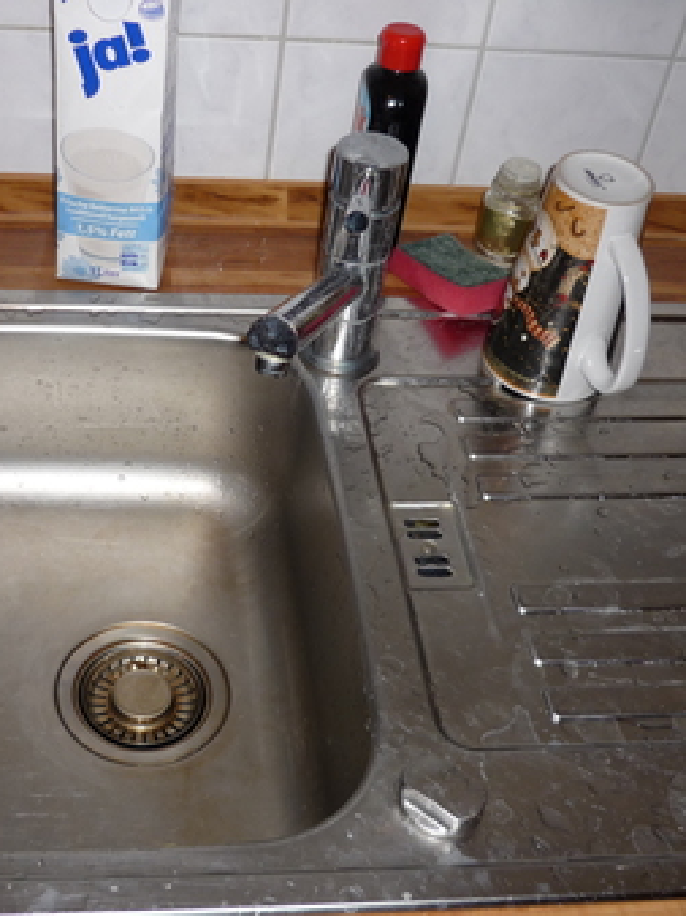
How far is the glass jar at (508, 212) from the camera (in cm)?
91.1
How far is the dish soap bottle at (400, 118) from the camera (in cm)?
85.9
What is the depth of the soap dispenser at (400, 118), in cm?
85.9
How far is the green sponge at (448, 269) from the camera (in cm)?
88.1
